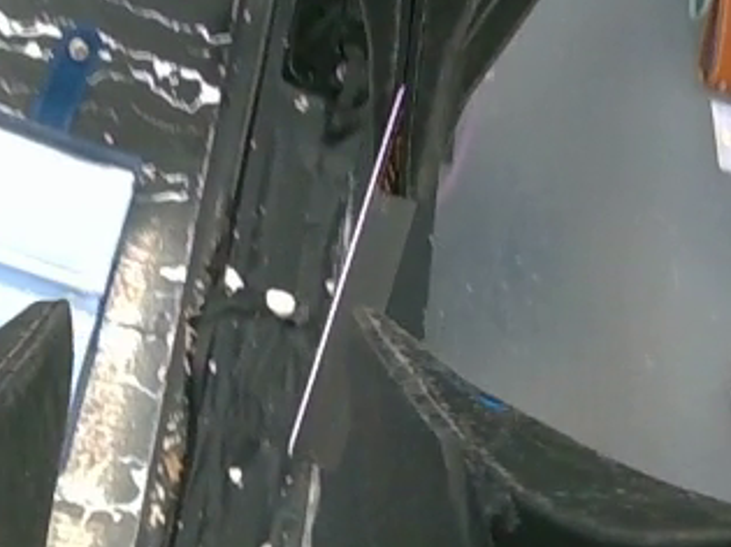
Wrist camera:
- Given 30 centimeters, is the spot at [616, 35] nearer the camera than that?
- no
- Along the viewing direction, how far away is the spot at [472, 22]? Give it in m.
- 0.203 meters
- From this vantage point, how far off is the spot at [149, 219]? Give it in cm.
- 44.9 centimeters
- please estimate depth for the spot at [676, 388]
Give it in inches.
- 23.6 inches
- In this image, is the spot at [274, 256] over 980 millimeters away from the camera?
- no
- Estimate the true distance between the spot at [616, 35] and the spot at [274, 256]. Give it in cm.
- 33.3 centimeters
